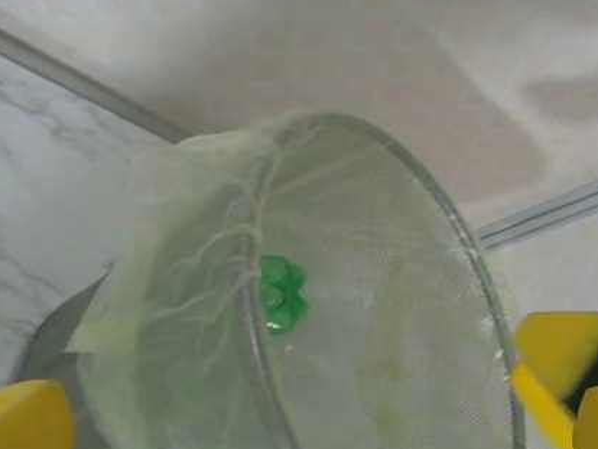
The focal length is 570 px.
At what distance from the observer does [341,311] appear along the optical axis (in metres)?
0.477

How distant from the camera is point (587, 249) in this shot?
0.822m

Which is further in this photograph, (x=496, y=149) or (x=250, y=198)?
(x=496, y=149)

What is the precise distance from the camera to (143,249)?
0.244 m

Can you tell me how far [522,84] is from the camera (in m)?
0.623

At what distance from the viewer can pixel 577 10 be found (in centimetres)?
53.2

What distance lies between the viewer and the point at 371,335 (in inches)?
18.43

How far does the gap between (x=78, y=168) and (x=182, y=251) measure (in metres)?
0.337

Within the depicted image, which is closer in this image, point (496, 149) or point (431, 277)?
point (431, 277)

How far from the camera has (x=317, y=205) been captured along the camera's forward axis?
0.420 meters

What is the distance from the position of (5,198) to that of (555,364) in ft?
1.432

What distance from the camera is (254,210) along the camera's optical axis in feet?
0.786

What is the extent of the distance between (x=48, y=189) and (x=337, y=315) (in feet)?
0.897

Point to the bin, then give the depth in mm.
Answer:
[334, 442], 452 mm

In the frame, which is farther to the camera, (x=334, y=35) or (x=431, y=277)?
(x=334, y=35)

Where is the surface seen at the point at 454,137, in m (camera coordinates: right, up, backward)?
(0.195, 0.109, -0.707)

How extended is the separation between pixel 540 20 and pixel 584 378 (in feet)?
1.526

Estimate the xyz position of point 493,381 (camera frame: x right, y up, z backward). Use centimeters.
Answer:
(13.7, -11.1, -39.2)
